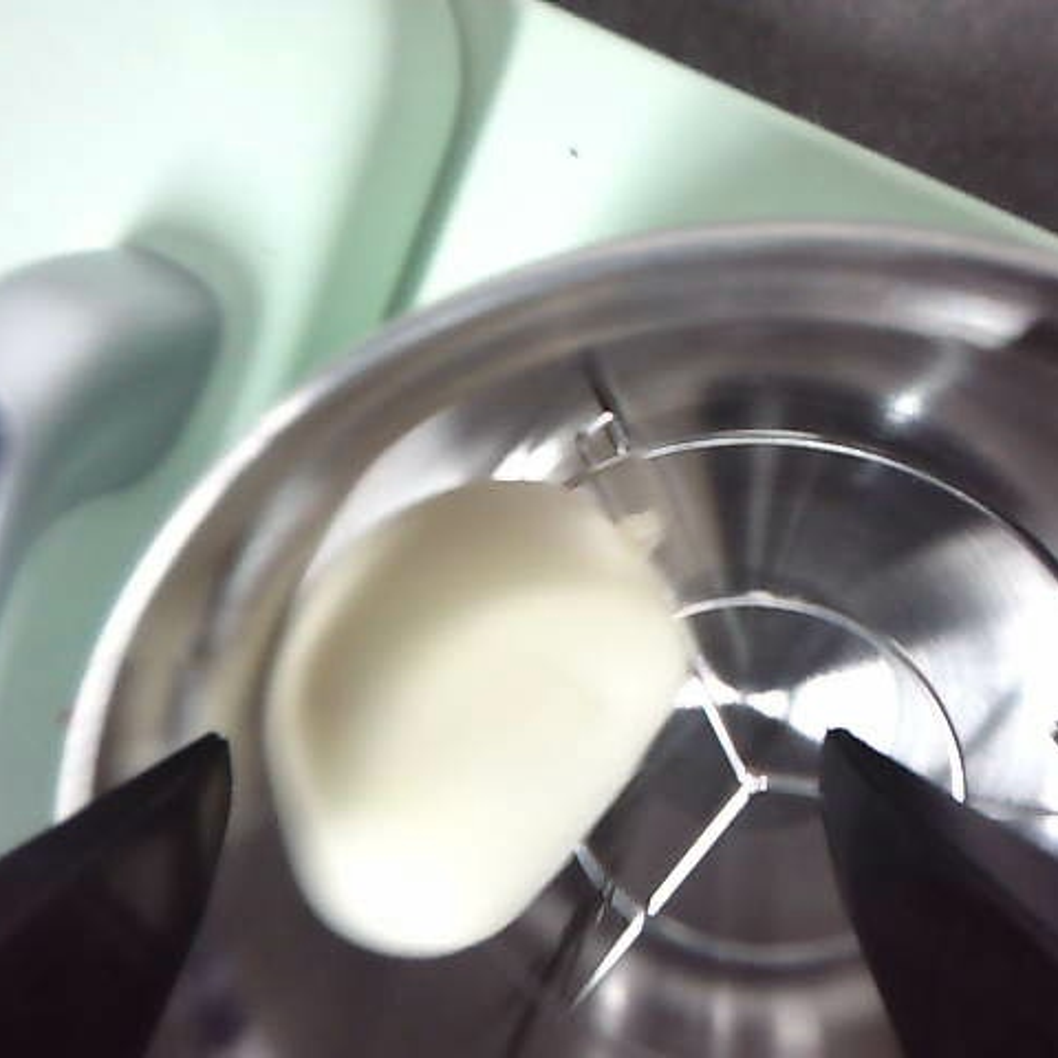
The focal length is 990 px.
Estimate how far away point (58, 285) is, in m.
0.132
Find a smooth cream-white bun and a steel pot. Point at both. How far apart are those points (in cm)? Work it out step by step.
Smooth cream-white bun: at (463, 708), depth ≈ 12.4 cm
Steel pot: at (904, 276), depth ≈ 11.8 cm
Difference in the image plane ≈ 7.4 cm
Depth difference = 12.4 − 11.8 = 0.6 cm
Straight-line distance = √(difference in the image plane² + depth difference²) = √(7.4² + 0.6²) = 7.4 cm
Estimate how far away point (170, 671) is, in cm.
13.1
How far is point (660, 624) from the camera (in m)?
0.128
